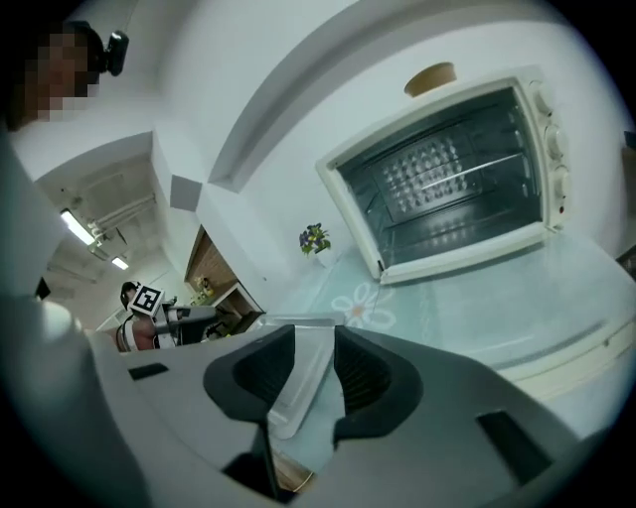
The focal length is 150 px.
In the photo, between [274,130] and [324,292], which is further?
[274,130]

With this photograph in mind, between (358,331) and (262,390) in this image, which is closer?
(262,390)

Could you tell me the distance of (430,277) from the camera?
230mm

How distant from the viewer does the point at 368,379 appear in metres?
0.062

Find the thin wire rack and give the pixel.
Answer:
(437,180)

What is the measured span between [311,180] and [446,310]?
0.661m

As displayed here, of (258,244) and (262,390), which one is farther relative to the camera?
(258,244)

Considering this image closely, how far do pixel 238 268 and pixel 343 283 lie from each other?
0.961 metres

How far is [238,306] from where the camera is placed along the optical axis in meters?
2.468

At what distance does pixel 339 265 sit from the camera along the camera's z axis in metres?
0.500

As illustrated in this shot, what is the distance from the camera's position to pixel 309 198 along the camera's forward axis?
2.277 feet

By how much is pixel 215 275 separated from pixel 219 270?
0.312 m

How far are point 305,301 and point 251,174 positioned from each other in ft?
2.538

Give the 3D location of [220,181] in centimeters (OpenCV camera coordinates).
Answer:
(-63.9, -49.1, 85.3)

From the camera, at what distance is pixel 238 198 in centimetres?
92.3

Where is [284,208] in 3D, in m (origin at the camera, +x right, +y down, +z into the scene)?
(-0.169, -0.248, 0.794)

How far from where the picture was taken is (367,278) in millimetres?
348

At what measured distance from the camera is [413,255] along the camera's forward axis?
0.272 metres
